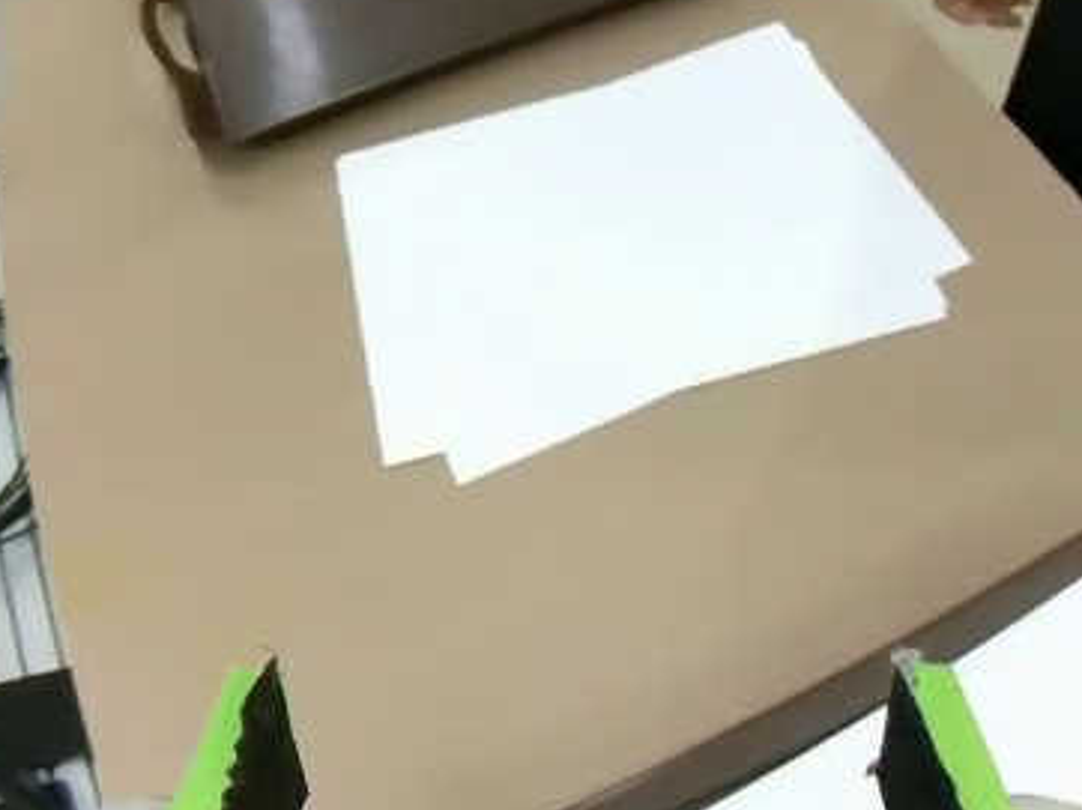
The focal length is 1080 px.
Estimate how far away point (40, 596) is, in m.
0.660
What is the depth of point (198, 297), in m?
0.594
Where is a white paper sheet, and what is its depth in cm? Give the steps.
Position in the image: (650, 234)
Edge pixels: (363, 331), (898, 168)
Span in the image = sqrt((898 - 363)**2 + (331 - 168)**2) = 559 px
Physical span ~ 31.5 cm
Depth = focal length * physical span / span in the image = 1080 * 31.5 / 559 = 60.9 cm
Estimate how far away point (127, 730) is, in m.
0.469
